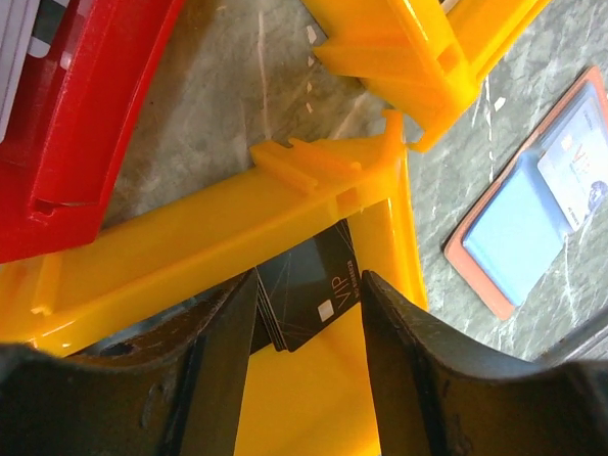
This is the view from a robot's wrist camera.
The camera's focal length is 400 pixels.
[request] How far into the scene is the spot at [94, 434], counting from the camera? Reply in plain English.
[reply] The depth at the spot at [94, 434] is 45 mm.
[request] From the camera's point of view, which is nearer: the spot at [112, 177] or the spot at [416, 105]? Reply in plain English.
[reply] Of the spot at [112, 177] and the spot at [416, 105], nearest the camera position is the spot at [112, 177].
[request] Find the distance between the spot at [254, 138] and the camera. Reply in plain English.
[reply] From the lens, the spot at [254, 138] is about 177 mm away.
